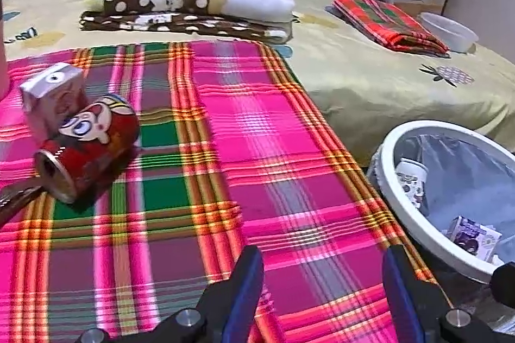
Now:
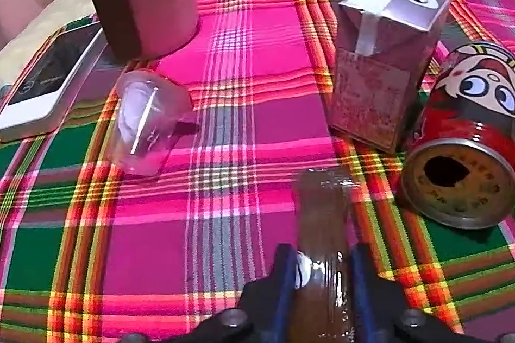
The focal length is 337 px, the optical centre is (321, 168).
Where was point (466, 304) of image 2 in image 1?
[56, 242]
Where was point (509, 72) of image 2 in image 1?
[103, 111]
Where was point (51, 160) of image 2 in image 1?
out of view
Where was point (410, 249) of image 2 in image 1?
[42, 213]
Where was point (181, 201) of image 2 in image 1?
out of view
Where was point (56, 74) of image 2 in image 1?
out of view
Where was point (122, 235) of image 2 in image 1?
out of view
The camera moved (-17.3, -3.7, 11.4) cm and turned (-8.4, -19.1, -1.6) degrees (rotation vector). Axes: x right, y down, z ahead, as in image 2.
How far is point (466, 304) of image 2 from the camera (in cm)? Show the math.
Same point in image 1: (56, 242)
Lens distortion: too large to triangulate
Depth by eye ≈ 11.6 cm
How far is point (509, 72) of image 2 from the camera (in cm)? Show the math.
Same point in image 1: (103, 111)
Lens distortion: too large to triangulate
Depth by eye ≈ 13.3 cm
